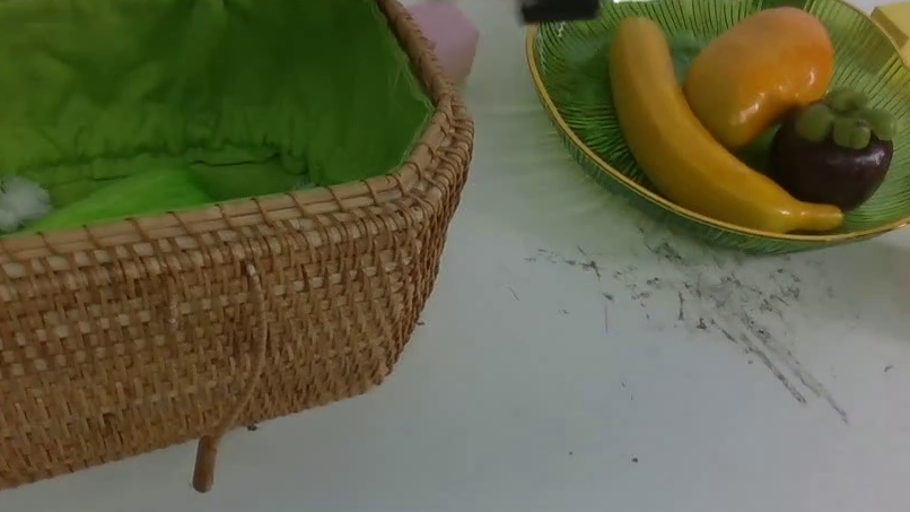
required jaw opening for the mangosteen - 58 mm
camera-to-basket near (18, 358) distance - 351 mm
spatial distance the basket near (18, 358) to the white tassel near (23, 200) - 125 mm
